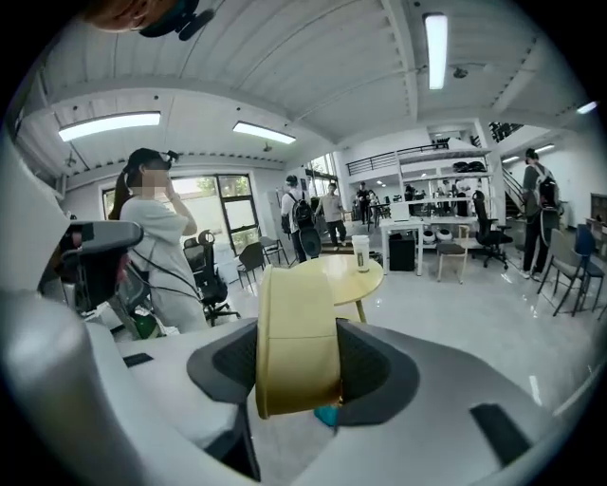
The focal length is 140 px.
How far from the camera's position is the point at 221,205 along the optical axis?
122.52 inches

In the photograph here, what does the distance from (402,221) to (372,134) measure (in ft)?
7.815

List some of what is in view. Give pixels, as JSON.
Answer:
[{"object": "bin", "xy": [326, 416]}, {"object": "container", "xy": [296, 335]}]

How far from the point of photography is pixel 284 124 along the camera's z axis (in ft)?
7.215

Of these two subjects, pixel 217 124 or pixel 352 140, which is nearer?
pixel 217 124

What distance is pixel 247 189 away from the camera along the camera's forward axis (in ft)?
11.958

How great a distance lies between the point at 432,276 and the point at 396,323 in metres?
1.094

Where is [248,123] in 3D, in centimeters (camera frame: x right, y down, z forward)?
(-76.9, -169.9, 155.9)

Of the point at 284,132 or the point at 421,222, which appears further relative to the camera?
the point at 284,132

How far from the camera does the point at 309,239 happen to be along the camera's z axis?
2.206m

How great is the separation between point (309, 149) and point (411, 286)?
395.2cm

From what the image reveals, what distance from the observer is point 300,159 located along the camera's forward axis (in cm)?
383.0

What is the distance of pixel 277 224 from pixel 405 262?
114.19 inches

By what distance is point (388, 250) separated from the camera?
6.902 feet

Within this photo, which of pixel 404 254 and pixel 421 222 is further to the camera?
pixel 404 254

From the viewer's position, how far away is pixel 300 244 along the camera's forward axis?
235.8 cm

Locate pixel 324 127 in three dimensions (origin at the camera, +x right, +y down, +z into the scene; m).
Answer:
(0.447, -2.504, 2.506)

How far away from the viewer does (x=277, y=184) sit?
410.5 cm
